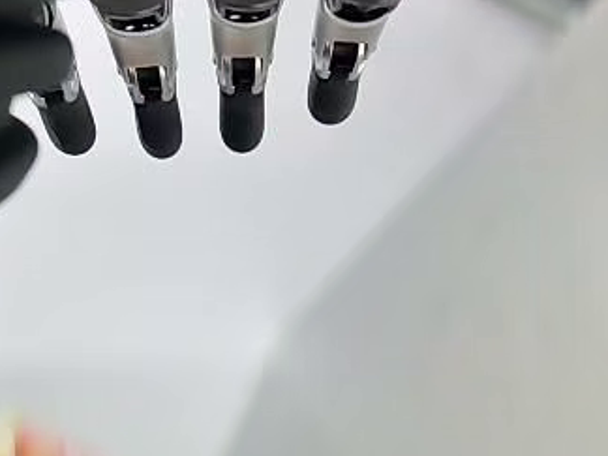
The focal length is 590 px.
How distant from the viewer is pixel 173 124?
0.597 feet

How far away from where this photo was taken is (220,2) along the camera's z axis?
11.9 centimetres

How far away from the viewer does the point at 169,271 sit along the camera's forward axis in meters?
0.856

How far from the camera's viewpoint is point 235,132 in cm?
17.3

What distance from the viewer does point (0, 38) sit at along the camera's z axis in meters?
0.054

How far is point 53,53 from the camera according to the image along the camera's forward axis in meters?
0.064

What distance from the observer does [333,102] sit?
0.160m
